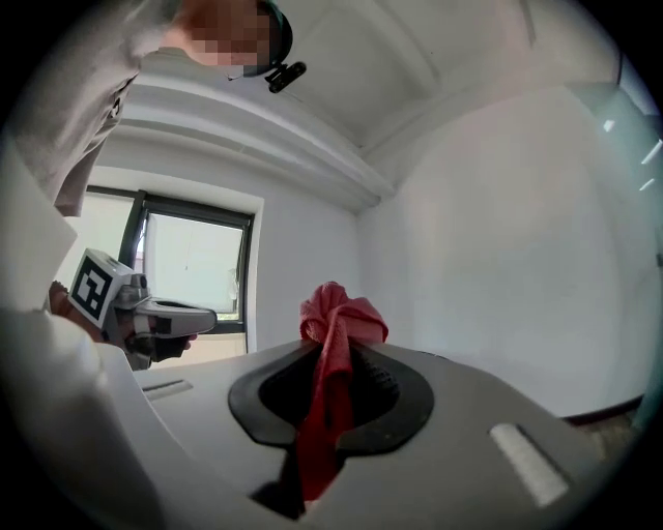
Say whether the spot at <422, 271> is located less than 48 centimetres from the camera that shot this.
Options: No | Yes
No
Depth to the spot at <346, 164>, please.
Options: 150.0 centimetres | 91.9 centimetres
91.9 centimetres
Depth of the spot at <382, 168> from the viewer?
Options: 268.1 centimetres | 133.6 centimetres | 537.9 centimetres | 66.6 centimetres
133.6 centimetres
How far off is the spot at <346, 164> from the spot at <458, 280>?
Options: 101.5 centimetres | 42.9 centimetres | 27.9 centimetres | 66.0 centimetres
101.5 centimetres
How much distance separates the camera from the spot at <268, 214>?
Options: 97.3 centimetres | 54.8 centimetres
97.3 centimetres
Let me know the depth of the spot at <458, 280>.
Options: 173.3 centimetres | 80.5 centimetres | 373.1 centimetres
80.5 centimetres
